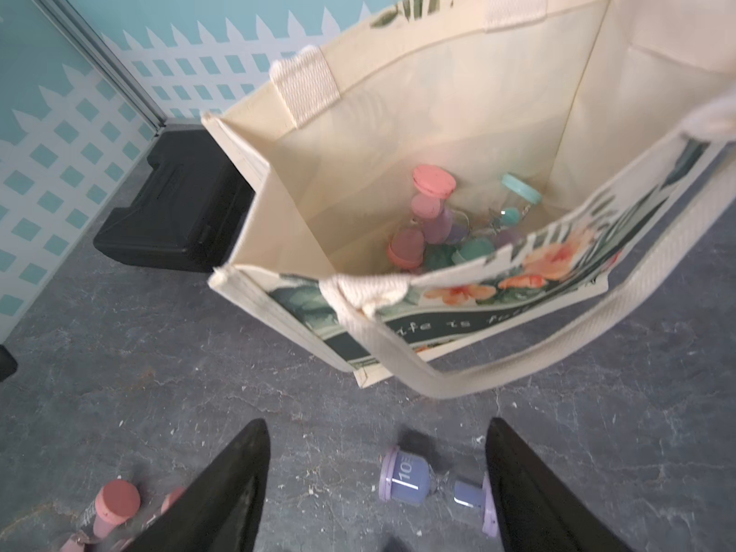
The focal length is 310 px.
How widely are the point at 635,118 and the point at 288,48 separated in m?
0.511

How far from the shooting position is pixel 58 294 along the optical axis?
1.776 ft

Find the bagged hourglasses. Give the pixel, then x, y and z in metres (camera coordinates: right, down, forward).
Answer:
(427, 209), at (0.061, -0.063, 0.311)

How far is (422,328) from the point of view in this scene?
18.7 cm

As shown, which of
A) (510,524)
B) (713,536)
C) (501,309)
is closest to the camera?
(510,524)

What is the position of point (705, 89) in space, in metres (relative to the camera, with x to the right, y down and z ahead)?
(0.177, -0.090, 0.152)

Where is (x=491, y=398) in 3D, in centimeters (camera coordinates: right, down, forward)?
(12.8, 11.7, 31.6)

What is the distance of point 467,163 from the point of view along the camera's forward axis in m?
0.305

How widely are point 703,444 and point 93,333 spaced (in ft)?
2.429

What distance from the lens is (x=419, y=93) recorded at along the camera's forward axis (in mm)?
259

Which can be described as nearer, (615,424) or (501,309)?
(501,309)

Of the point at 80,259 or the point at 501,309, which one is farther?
the point at 80,259

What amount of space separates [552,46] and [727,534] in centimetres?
37.4

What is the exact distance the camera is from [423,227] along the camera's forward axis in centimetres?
33.2

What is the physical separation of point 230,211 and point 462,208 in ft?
1.157

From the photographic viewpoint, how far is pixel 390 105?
25.9cm

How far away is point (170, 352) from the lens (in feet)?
1.427

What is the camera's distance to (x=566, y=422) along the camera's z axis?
0.957ft
